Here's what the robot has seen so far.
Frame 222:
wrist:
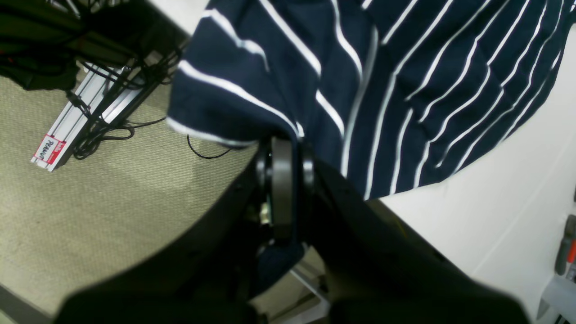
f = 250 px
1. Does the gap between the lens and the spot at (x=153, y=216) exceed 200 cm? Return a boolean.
false
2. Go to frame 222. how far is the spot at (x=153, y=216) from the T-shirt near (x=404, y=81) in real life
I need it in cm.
Straight-line distance, the T-shirt near (x=404, y=81) to the spot at (x=153, y=216): 94.8 cm.
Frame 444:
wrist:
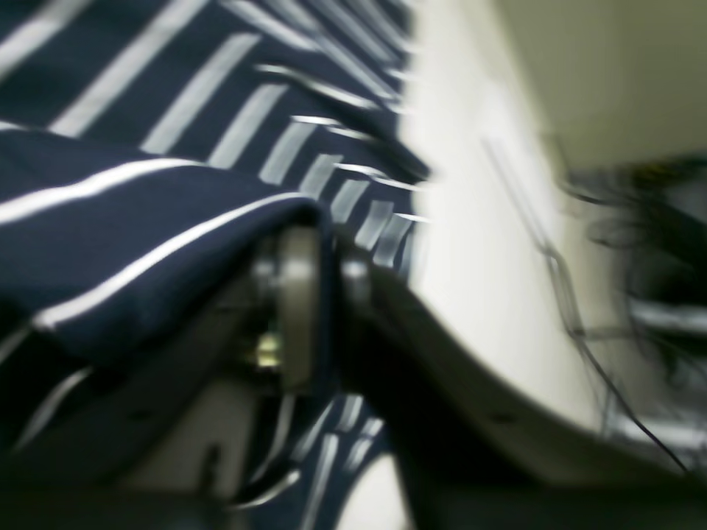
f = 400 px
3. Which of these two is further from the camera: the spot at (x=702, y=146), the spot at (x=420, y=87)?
Between the spot at (x=702, y=146) and the spot at (x=420, y=87), the more distant from the lens is the spot at (x=702, y=146).
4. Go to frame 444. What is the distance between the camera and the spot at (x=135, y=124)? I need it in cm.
The spot at (x=135, y=124) appears at a camera distance of 15.3 cm.
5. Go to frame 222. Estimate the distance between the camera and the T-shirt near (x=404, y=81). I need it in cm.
The depth of the T-shirt near (x=404, y=81) is 17.8 cm.
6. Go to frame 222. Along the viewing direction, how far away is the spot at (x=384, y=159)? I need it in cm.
The distance from the camera to the spot at (x=384, y=159) is 18.9 cm.
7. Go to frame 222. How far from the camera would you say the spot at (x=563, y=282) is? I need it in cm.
From the lens, the spot at (x=563, y=282) is about 47.3 cm away.
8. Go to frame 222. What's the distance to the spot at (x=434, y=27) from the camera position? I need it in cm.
Looking through the camera, the spot at (x=434, y=27) is about 17.2 cm away.
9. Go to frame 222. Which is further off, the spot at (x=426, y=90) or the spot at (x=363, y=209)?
Of the spot at (x=426, y=90) and the spot at (x=363, y=209), the one with the larger depth is the spot at (x=426, y=90).
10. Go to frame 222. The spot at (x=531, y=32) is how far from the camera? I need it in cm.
The estimated depth of the spot at (x=531, y=32) from the camera is 22.0 cm.
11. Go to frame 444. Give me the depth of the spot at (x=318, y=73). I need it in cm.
The spot at (x=318, y=73) sits 22.5 cm from the camera.
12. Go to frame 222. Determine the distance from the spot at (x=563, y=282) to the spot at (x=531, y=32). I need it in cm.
The distance from the spot at (x=563, y=282) to the spot at (x=531, y=32) is 54.2 cm.
